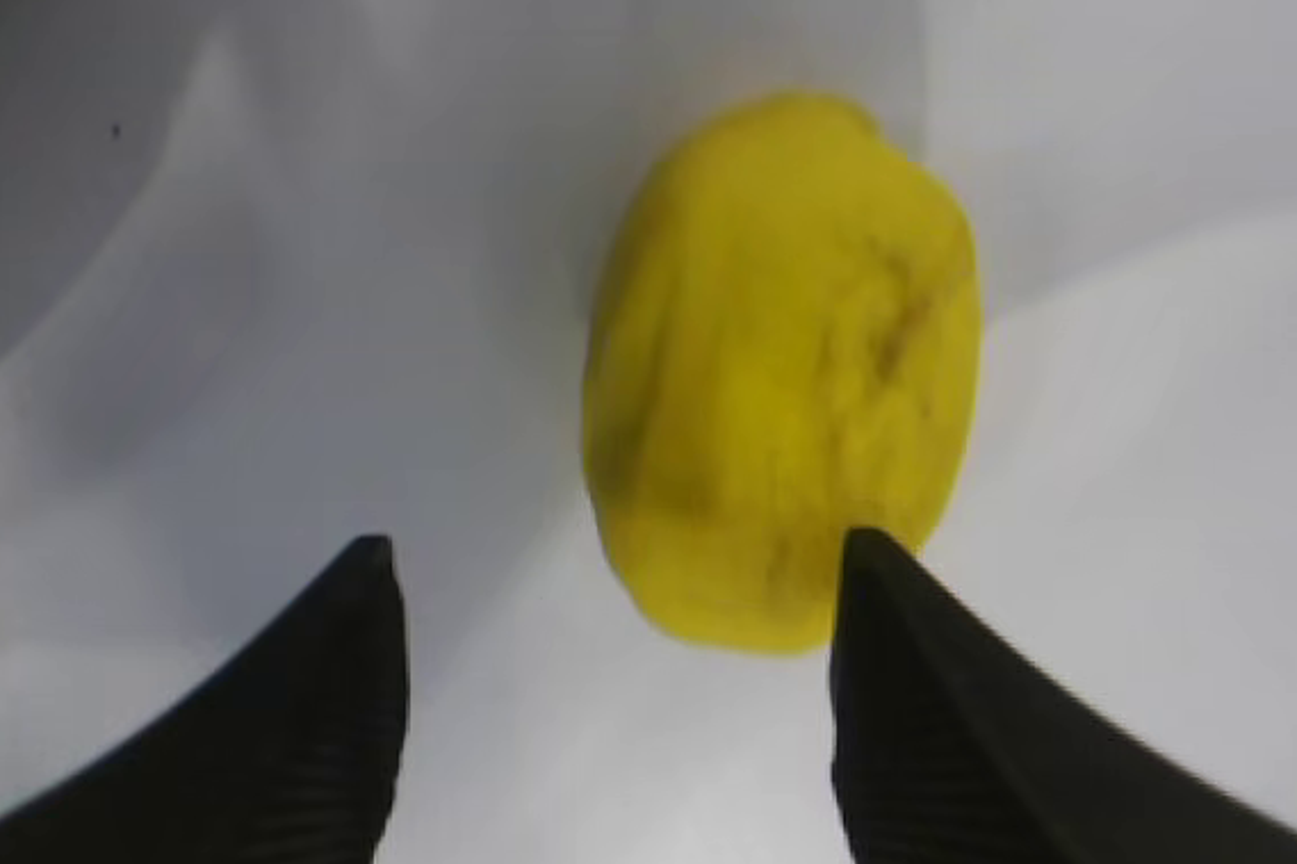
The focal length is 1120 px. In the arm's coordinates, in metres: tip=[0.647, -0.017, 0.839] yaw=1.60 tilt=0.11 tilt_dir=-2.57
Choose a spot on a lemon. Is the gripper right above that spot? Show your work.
Lemon: pixel (780, 402)
Spot straight below the gripper: (613, 561)
Gap right in the picture ≈ 0.019 m
Gap up in the picture ≈ 0.021 m
Picture right, in the arm's axes = (cos(yaw), sin(yaw)) = (cos(1.60), sin(1.60)) = (-0.029, 1.000)
Picture up, in the arm's axes = (-sin(yaw), cos(yaw)) = (-1.000, -0.029)
Move = gap right * picture right + gap up * picture up = 0.019 * (-0.029, 1.000) + 0.021 * (-1.000, -0.029) = (-0.022, 0.018) m
New position = tip + move = (0.647, -0.017) + (-0.022, 0.018) = (0.625, 0.001) m
Length of the move = sqrt((-0.022)^2 + 0.018^2) = 0.028 m
Lined up (within 0.02 m)? 0.028 >= 0.02, so no
